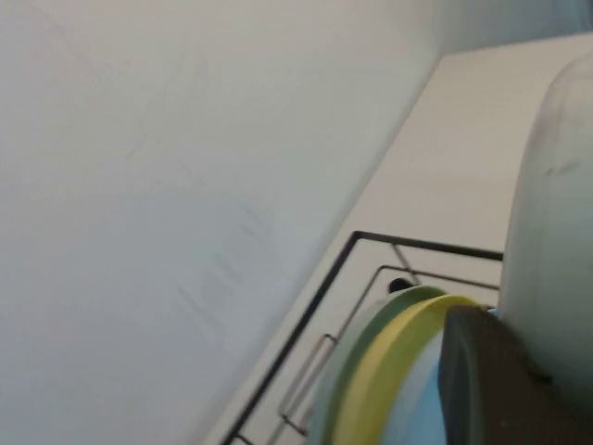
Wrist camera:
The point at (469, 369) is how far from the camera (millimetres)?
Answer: about 86 millimetres
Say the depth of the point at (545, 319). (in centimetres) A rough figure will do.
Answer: about 9 centimetres
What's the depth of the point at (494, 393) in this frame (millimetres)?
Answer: about 79 millimetres
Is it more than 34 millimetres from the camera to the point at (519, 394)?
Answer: yes
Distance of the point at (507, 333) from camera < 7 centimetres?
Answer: no
